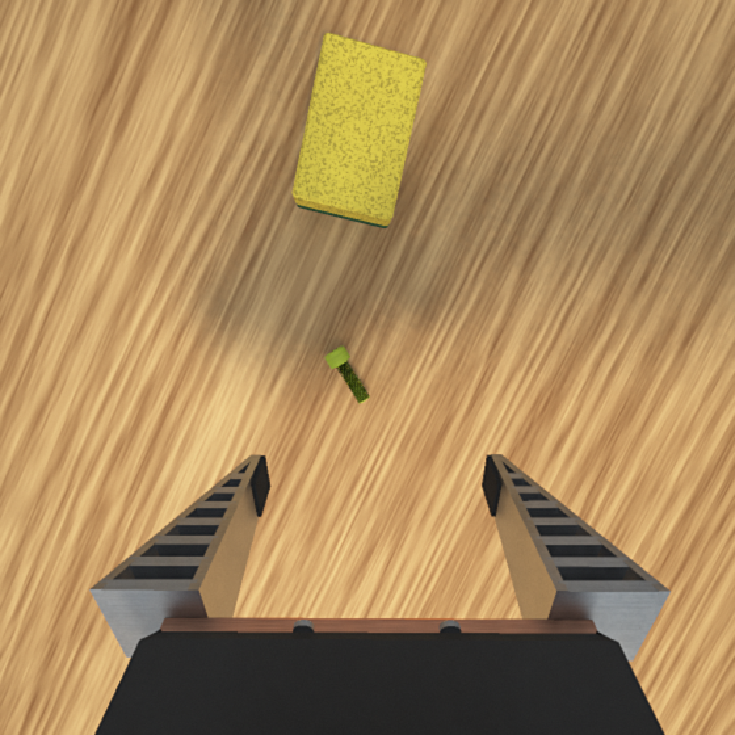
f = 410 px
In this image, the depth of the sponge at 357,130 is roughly 10 inches.
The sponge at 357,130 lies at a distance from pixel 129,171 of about 6 inches.
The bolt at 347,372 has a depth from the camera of 11 inches.
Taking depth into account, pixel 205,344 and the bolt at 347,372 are 4 inches apart.
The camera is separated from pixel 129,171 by 10 inches.
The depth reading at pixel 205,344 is 11 inches.
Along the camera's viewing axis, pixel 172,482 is 11 inches out.
